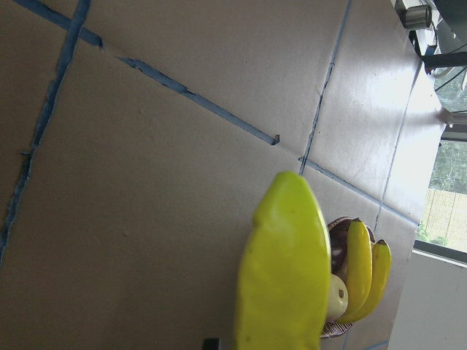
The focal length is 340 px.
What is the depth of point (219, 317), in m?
0.47
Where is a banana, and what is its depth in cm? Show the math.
Pixel: (284, 273)
Opposite edges: (242, 259), (330, 266)
Size in the image = √((330 - 242)² + (266 - 259)²) = 88 px
True size ≈ 4.3 cm
Depth = focal length · true size / size in the image = 340 · 4.3 / 88 = 16.6 cm
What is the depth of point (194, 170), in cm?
40.0
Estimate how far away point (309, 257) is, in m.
0.16
